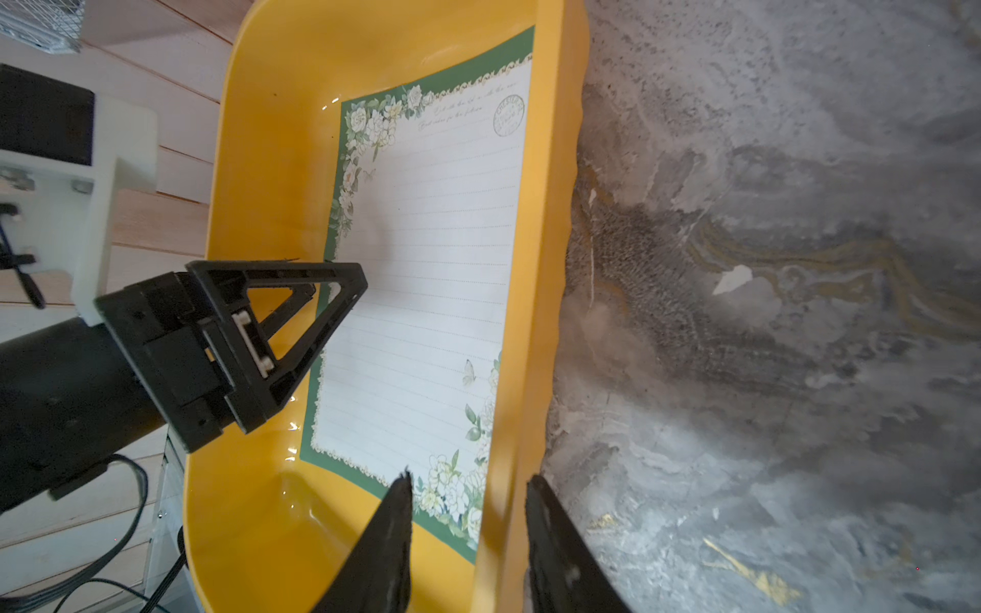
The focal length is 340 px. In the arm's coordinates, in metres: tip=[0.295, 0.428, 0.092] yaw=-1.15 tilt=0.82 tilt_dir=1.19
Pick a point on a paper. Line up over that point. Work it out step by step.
Paper: pixel (424, 211)
Spot straight below the gripper: (572, 436)
Error right in the image ≈ -0.086 m
Error up in the image ≈ 0.111 m
Image right, in the arm's axes = (cos(yaw), sin(yaw)) = (cos(-1.15), sin(-1.15)) = (0.408, -0.913)
Image up, in the arm's axes = (-sin(yaw), cos(yaw)) = (0.913, 0.408)
Move = error right × image right + error up × image up = -0.086 × (0.408, -0.913) + 0.111 × (0.913, 0.408) = (0.066, 0.124) m
New position = tip + move = (0.295, 0.428) + (0.066, 0.124) = (0.361, 0.552) m
Distance to move = √(0.066² + 0.124²) = 0.140 m
Lined up already (within 0.02 m)? 0.140 ≥ 0.02, so no
